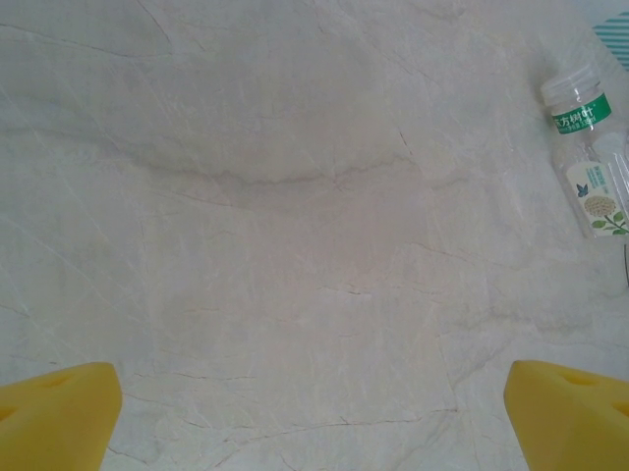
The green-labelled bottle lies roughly 36.0cm from the fingertips.
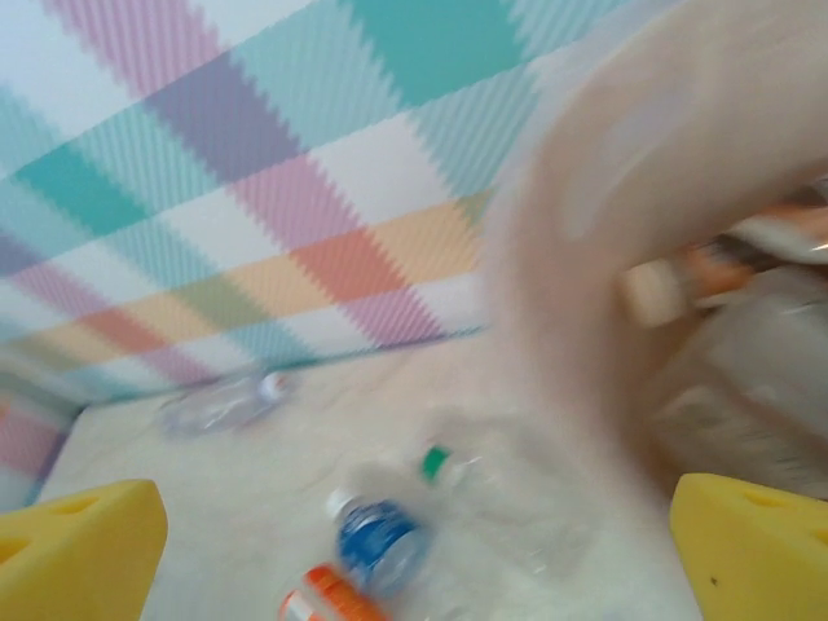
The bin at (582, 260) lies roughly 17.0cm from the fingertips.
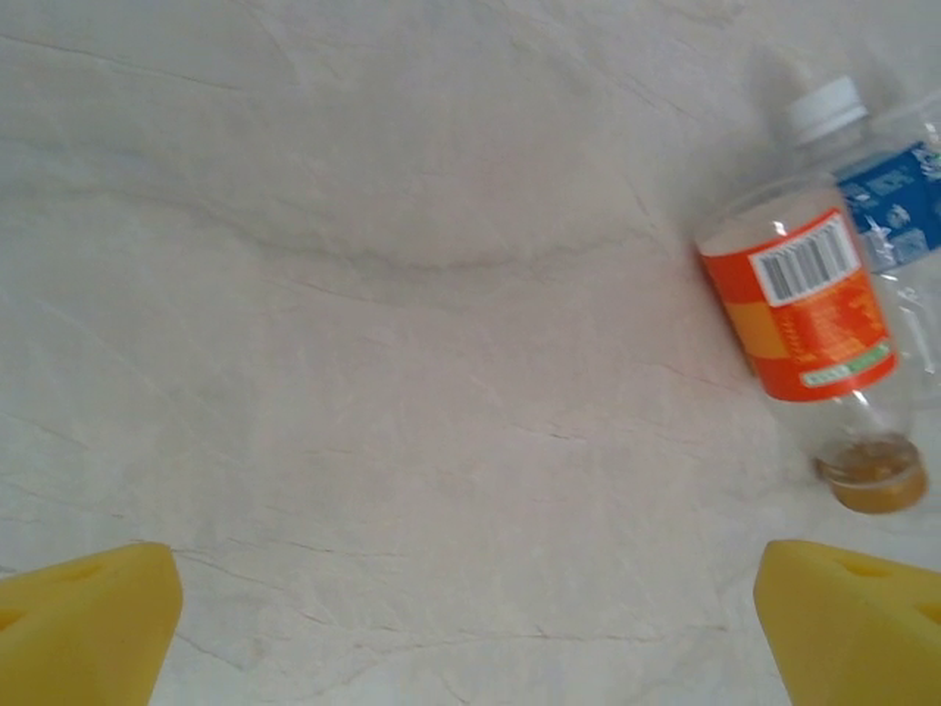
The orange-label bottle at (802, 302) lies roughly 20.6cm from the fingertips.
